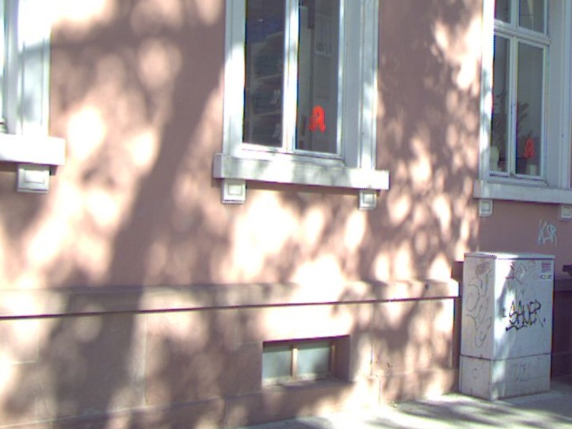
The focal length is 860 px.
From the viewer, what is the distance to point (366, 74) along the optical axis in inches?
244

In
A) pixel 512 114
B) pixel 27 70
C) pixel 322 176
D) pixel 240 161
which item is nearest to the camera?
pixel 27 70

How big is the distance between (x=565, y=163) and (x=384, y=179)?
2448mm

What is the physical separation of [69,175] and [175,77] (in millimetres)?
884

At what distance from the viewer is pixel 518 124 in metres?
8.02

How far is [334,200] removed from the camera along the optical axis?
596 centimetres

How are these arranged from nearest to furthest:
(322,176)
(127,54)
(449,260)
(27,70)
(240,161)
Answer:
1. (27,70)
2. (127,54)
3. (240,161)
4. (322,176)
5. (449,260)

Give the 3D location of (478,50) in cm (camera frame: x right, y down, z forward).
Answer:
(157, -128, 699)

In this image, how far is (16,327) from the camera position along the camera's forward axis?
449cm

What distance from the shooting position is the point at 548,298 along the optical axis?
22.6 ft

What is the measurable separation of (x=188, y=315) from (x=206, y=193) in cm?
73

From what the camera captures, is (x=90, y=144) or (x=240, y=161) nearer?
(x=90, y=144)

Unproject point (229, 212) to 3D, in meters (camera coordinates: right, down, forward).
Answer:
(-0.35, -0.01, 5.44)

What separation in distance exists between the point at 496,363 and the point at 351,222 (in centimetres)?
159

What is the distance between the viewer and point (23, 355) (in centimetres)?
450

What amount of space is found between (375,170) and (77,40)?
2347 millimetres

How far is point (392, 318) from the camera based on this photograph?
627cm

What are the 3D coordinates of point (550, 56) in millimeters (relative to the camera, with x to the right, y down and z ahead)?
(2438, -1402, 7906)

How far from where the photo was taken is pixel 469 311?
6.70 meters

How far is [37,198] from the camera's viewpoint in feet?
15.2

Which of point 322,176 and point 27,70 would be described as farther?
point 322,176

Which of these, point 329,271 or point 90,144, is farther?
point 329,271

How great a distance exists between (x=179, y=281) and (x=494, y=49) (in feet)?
11.4
